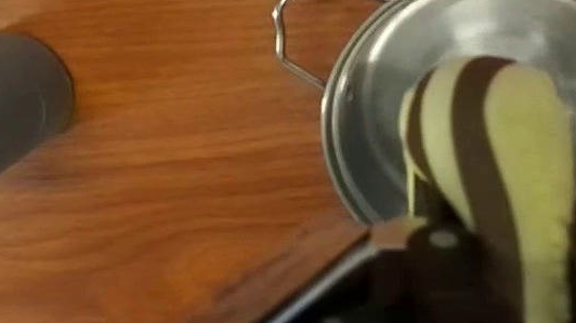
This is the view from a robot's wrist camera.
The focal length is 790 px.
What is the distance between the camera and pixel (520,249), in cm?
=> Pixel (520,249) sits about 13.2 cm away.
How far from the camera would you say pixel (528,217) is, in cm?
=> I'd estimate 14.3 cm.
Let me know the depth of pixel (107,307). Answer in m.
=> 0.338 m.
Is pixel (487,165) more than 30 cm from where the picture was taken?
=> nope
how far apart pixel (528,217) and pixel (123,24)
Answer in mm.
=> I get 180 mm.
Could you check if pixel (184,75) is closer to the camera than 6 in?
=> nope
